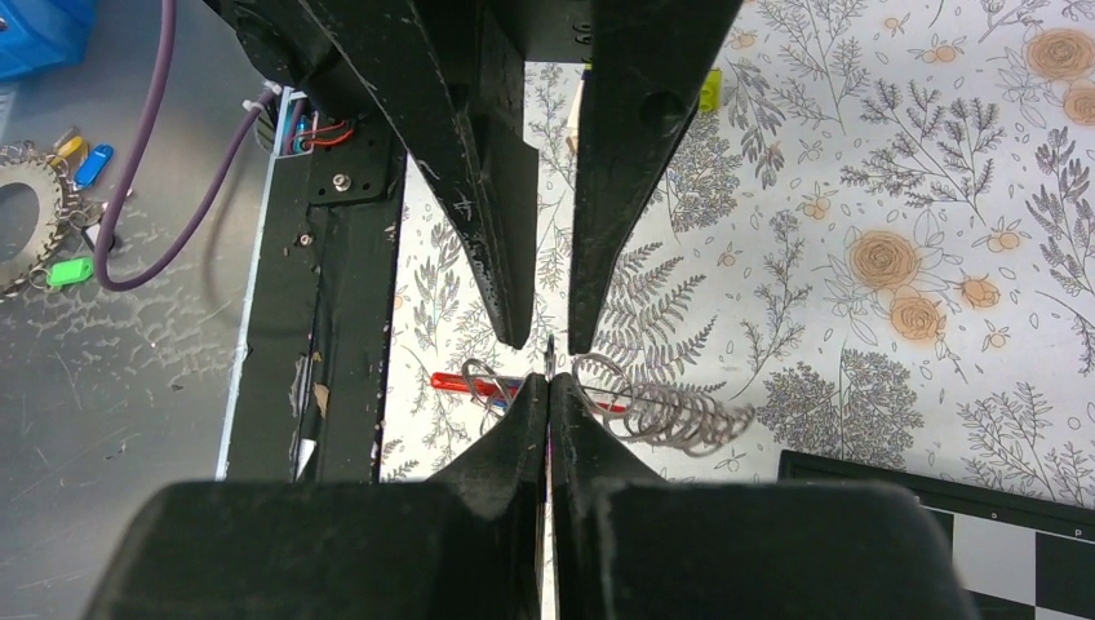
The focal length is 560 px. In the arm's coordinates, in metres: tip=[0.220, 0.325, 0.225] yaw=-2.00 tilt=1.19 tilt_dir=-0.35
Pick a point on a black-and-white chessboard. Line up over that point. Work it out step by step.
Black-and-white chessboard: pixel (1020, 536)
Spot straight below the gripper: (628, 447)
Offset right in the image ≈ 0.196 m
Offset up in the image ≈ -0.050 m
Image right, in the arm's axes = (cos(yaw), sin(yaw)) = (cos(-2.00), sin(-2.00)) = (-0.416, -0.909)
Image up, in the arm's axes = (-sin(yaw), cos(yaw)) = (0.909, -0.416)
Move = offset right · image right + offset up · image up = 0.196 · (-0.416, -0.909) + (-0.050) · (0.909, -0.416) = (-0.127, -0.157) m
Target = tip + move = (0.220, 0.325) + (-0.127, -0.157) = (0.093, 0.168) m
Distance to move = √((-0.127)² + (-0.157)²) = 0.202 m
Lined up already (within 0.02 m)? 0.202 ≥ 0.02, so no
